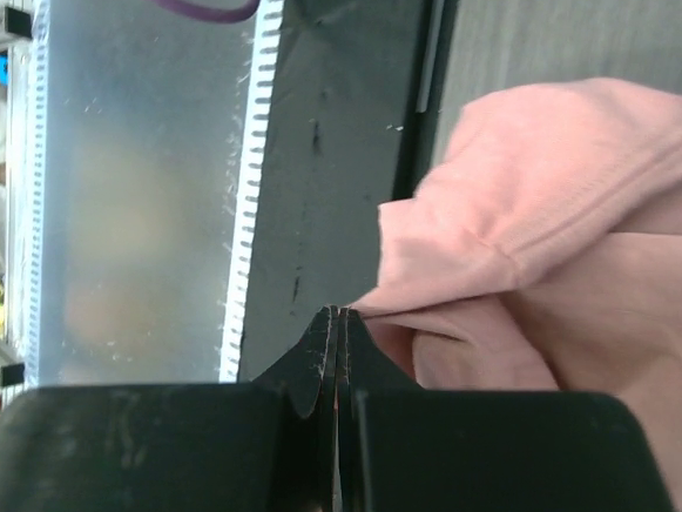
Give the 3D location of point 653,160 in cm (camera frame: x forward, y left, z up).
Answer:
(12.6, -8.7, 2.7)

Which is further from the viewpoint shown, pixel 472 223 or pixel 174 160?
pixel 174 160

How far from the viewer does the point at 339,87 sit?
27.3 cm

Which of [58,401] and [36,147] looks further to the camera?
[36,147]

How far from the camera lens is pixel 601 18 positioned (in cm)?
19.2

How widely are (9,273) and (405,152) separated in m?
0.599

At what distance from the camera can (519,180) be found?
0.145 metres

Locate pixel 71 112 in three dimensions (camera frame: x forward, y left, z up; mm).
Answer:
(481, 281, 150)

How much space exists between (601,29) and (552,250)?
0.120 m

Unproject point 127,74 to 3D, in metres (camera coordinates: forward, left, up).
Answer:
(0.413, 0.191, 0.162)

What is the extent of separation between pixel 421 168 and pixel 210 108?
0.602 feet

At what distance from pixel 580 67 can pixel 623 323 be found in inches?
4.61

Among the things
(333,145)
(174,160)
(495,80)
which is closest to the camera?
(495,80)

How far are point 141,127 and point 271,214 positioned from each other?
177mm

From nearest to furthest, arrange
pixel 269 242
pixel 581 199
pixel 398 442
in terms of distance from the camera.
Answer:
pixel 398 442
pixel 581 199
pixel 269 242

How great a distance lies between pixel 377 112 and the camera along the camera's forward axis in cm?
25.9

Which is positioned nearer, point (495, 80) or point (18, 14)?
point (495, 80)

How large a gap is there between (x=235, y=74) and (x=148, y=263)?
18.2 centimetres

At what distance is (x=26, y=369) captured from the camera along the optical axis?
583 mm

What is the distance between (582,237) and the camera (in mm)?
134

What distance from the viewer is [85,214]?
47.1 cm

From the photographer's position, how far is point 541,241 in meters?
0.136

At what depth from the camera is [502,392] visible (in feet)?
0.114
